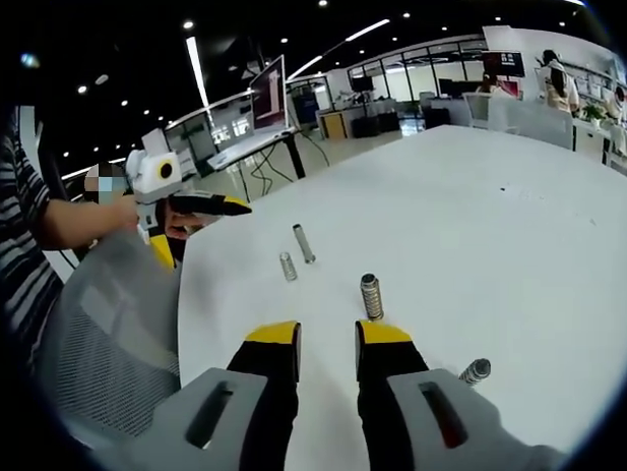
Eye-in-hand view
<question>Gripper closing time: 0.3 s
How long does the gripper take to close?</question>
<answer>The gripper takes 0.3 s to close.</answer>
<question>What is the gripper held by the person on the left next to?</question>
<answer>It is next to the edge of the white table.</answer>
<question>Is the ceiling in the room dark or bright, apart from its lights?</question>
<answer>Dark</answer>
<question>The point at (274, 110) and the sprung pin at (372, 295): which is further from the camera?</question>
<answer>It's the point at (274, 110).</answer>
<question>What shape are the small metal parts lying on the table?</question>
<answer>Cylindrical</answer>
